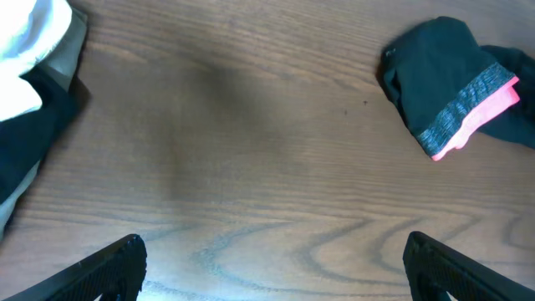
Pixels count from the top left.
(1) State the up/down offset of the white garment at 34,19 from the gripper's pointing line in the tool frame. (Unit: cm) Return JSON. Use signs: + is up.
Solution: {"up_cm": 7.2}
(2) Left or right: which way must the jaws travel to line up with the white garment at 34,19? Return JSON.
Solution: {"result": "left"}
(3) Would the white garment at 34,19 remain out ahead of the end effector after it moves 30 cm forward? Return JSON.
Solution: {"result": false}
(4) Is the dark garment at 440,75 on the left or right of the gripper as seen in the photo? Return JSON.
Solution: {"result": "right"}
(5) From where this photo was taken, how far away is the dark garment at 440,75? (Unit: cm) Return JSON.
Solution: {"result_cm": 39.1}
